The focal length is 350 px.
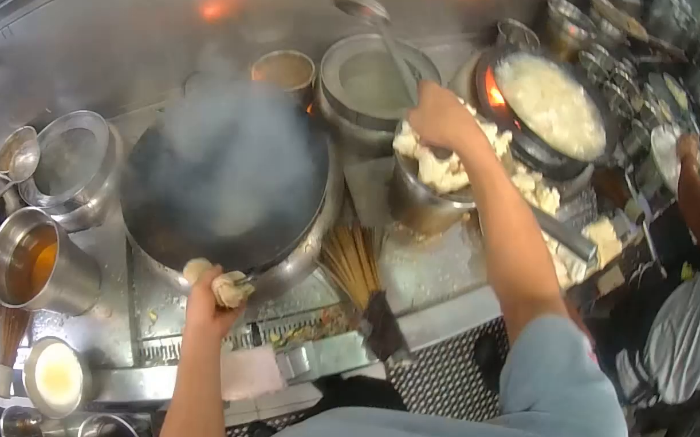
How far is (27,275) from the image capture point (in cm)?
54.6

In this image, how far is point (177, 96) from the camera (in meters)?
0.700

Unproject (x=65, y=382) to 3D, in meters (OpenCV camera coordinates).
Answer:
(-0.579, 0.386, 0.515)

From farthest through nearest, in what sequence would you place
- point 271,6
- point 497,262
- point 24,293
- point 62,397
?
point 271,6 > point 24,293 > point 62,397 > point 497,262

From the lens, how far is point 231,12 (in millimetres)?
816

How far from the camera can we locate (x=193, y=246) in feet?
1.982

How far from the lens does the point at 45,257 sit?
582 millimetres

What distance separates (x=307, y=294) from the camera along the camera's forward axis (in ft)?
2.550

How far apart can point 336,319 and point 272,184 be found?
0.328m

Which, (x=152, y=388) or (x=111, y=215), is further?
(x=111, y=215)

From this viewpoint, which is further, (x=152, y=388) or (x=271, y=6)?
(x=271, y=6)

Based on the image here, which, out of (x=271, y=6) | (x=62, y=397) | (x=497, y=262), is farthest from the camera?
(x=271, y=6)

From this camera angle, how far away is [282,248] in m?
0.619

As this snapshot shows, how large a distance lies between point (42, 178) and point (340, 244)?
80.4cm

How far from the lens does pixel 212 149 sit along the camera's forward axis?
0.626m

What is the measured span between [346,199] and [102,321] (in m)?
0.657

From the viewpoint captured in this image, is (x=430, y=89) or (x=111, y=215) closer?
(x=430, y=89)

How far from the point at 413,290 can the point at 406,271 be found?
0.046 meters

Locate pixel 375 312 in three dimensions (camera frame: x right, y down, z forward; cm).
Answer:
(5.5, 17.9, 66.5)

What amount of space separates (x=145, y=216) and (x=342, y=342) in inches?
18.42

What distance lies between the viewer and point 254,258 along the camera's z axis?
590 mm

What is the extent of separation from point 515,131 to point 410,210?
383mm

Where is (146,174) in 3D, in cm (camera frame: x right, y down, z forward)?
(-39.4, -8.3, 59.9)
